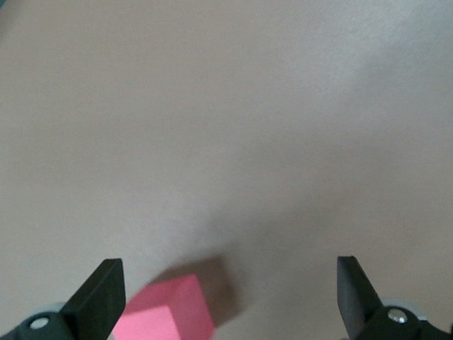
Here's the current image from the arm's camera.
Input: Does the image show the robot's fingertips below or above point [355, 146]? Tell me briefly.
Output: The robot's fingertips appear below point [355, 146] in the image.
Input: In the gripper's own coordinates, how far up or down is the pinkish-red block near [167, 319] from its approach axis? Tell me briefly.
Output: The gripper should go 11.1 centimetres down.
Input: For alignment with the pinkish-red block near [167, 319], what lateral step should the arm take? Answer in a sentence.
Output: Measured sideways from the fingers, the position of the pinkish-red block near [167, 319] is 6.1 centimetres to the left.
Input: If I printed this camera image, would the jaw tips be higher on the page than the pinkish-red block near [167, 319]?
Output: Yes.
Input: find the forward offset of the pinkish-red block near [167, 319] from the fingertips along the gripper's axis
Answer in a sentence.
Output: Projected onto the approach axis, the distance from the fingertips to the pinkish-red block near [167, 319] comes to 12.0 centimetres.
